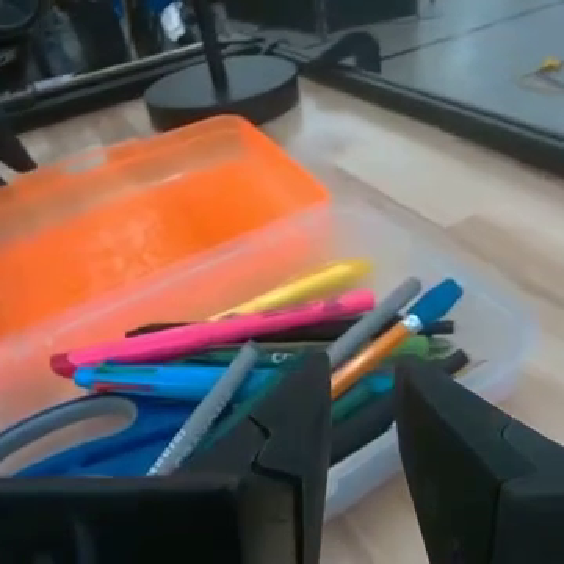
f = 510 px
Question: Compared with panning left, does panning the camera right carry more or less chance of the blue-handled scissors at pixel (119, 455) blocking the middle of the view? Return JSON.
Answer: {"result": "less"}

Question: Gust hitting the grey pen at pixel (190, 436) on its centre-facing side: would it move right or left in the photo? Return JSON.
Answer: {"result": "left"}

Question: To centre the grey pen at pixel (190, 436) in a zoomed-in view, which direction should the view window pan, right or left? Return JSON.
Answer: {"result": "left"}

